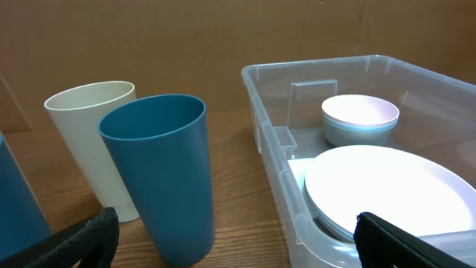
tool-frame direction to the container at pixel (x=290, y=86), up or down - down
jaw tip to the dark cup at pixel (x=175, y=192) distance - 0.118 m
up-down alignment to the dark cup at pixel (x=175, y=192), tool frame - down 0.059 m
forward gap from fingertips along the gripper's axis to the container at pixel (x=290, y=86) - 0.380 m
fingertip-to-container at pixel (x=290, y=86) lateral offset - right 0.097 m
